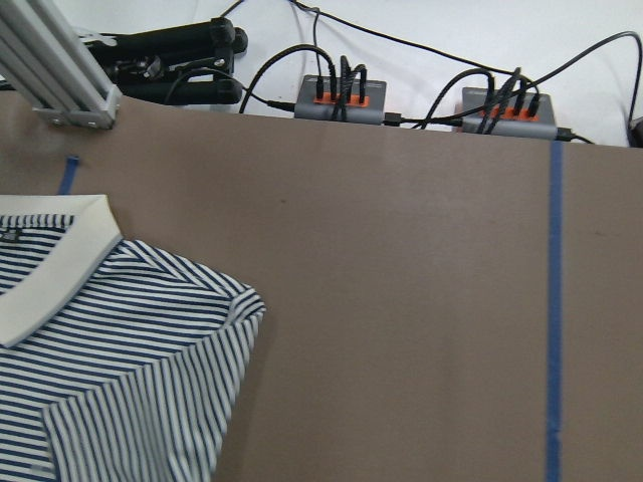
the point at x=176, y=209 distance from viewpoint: 0.382 m
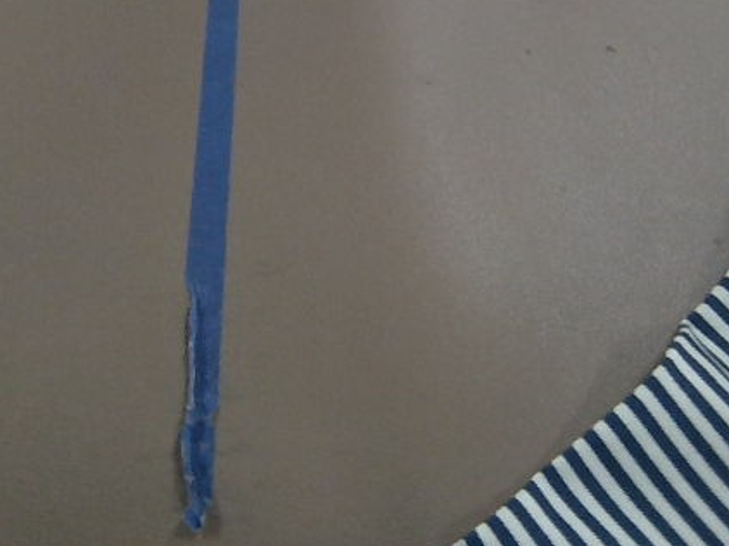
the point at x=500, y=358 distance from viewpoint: 0.200 m
